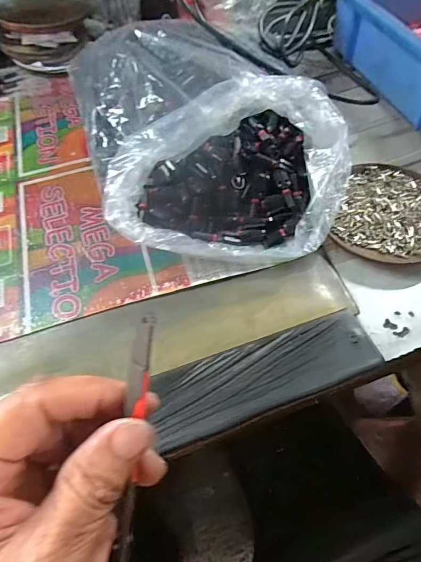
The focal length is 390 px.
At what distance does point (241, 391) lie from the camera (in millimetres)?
269

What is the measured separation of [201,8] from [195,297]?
457mm

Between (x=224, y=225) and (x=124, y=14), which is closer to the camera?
(x=224, y=225)

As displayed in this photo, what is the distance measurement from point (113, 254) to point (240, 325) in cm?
13.2

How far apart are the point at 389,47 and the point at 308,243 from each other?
0.251 m

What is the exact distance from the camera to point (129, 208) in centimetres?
32.1

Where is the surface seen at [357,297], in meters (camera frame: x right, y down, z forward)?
(0.118, 0.013, 0.316)

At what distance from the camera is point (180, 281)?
327mm

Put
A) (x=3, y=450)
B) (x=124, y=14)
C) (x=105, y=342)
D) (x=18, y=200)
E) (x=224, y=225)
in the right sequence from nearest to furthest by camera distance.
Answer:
1. (x=3, y=450)
2. (x=105, y=342)
3. (x=224, y=225)
4. (x=18, y=200)
5. (x=124, y=14)

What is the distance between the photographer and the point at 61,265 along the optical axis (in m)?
0.348

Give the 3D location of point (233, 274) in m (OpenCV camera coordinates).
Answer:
(0.019, -0.006, 0.329)

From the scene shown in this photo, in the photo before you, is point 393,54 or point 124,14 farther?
point 124,14

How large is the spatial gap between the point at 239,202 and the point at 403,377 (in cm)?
72.2

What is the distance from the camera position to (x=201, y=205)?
350 mm

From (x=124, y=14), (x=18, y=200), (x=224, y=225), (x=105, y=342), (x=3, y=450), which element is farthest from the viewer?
(x=124, y=14)

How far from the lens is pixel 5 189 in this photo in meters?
0.403

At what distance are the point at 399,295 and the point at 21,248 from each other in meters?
0.330

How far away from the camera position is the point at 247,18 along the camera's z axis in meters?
0.502

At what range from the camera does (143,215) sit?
0.348 meters

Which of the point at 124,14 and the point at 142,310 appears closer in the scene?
the point at 142,310

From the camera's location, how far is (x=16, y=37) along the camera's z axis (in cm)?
51.2

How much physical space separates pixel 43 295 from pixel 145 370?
0.715ft

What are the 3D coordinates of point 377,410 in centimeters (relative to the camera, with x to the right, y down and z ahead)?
(36.4, 28.4, 86.1)
